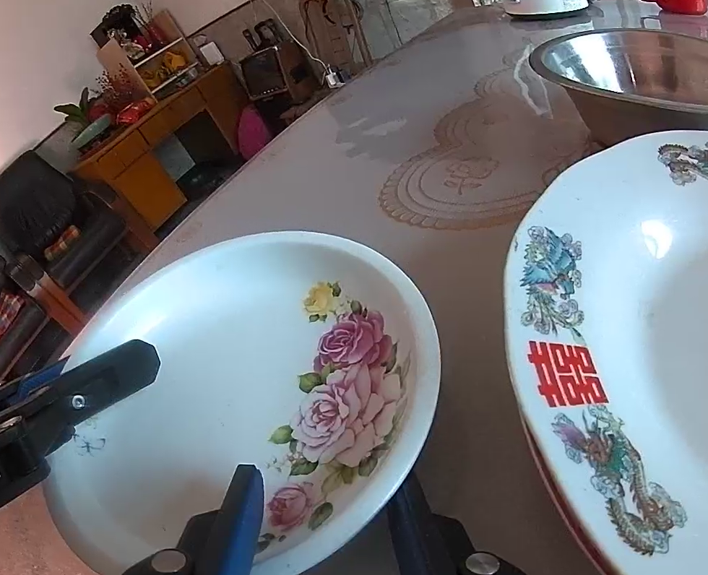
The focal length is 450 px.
Query: Work out how far the point at <586, 336> is from the point at <459, 154>. I need it in m. Digits only.
Result: 0.196
Query: Which would the camera see as farther away: the point at <459, 154> or the point at <224, 529>?
Result: point at <459, 154>
Query: what depth is the point at <552, 152> at
I need it in m. Digits only.
Result: 0.246
Query: Between the point at <209, 100> and the point at <586, 336>, which is nearer the lens?
Result: point at <586, 336>
